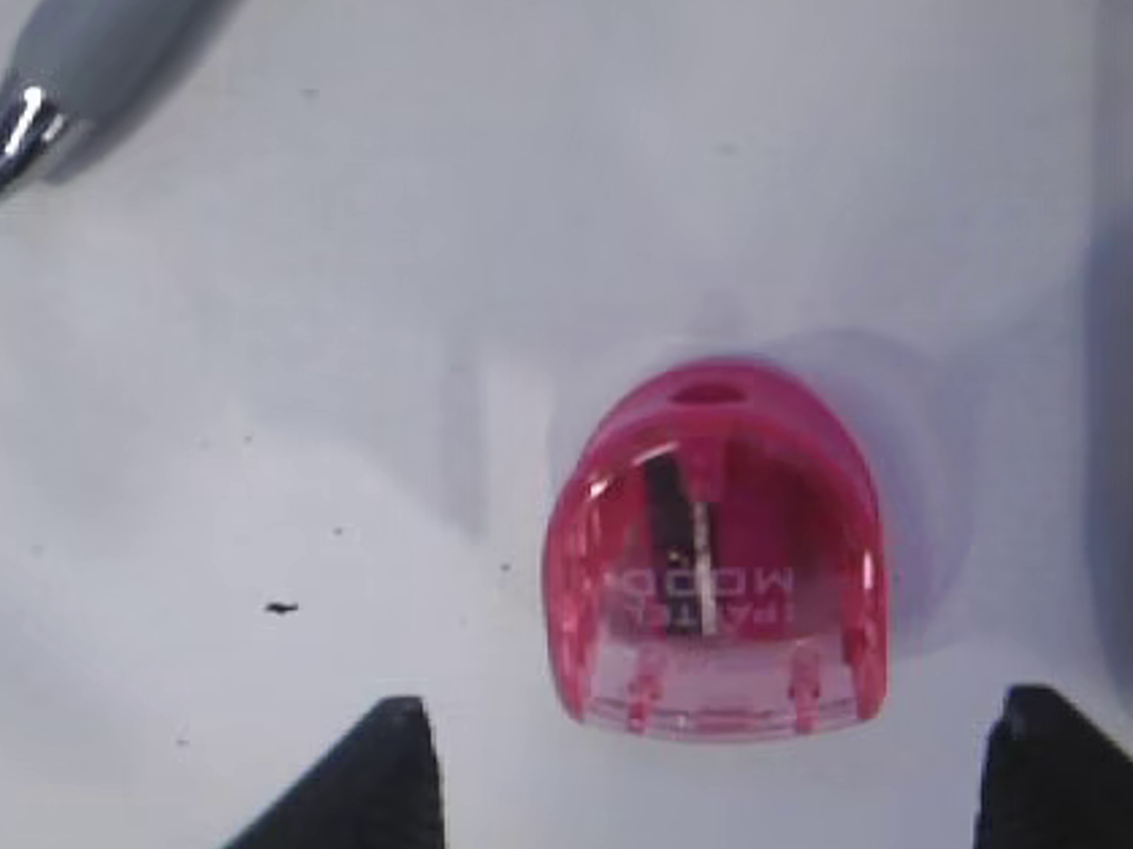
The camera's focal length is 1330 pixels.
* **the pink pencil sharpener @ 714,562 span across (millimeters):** 35
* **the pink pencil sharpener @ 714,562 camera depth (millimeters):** 139
